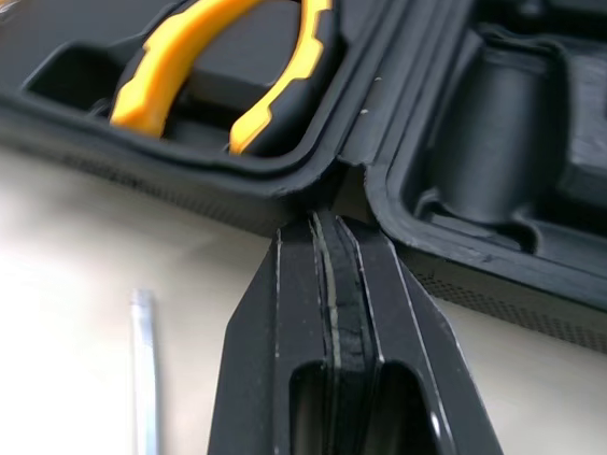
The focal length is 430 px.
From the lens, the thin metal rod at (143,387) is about 0.102 m away.
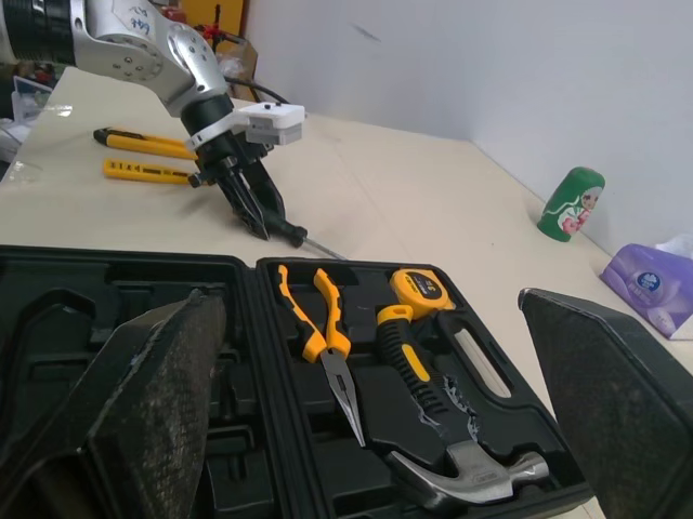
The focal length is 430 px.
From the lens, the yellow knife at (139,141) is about 0.492 m away.
